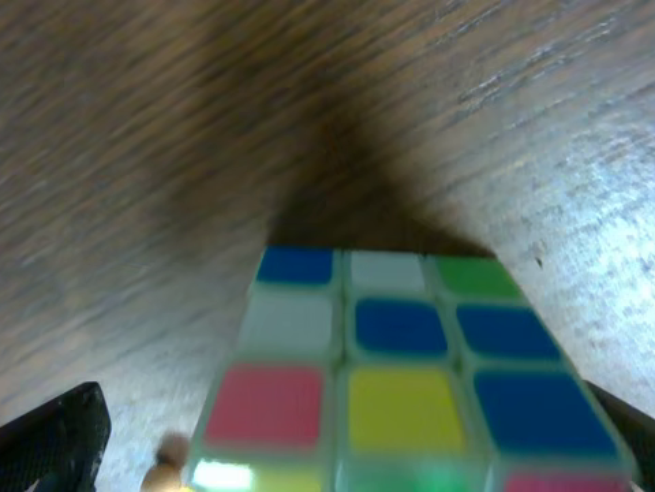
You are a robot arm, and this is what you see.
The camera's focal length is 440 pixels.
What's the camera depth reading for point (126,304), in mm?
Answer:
roughly 112 mm
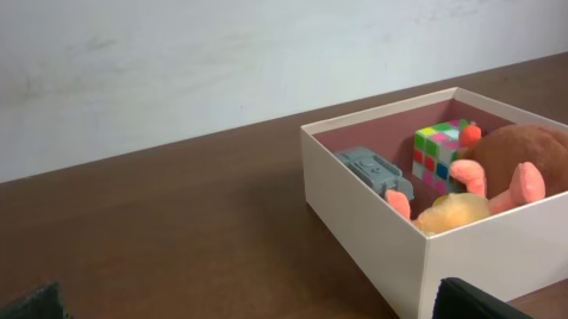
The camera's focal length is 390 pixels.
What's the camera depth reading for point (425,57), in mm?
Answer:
roughly 714 mm
